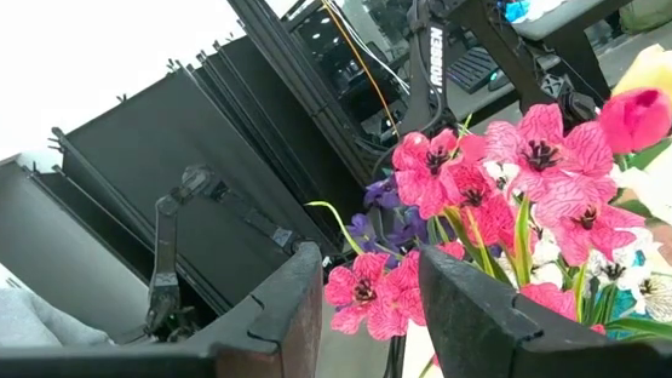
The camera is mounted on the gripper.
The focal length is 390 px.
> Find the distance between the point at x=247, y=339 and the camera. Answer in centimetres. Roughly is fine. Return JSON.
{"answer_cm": 6}
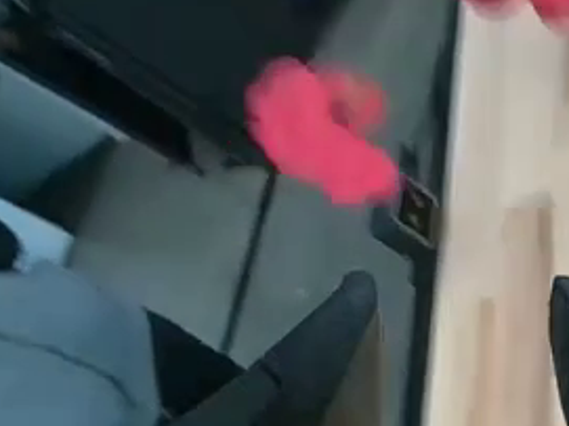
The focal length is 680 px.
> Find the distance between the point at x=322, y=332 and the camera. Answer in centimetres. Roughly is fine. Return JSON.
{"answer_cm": 8}
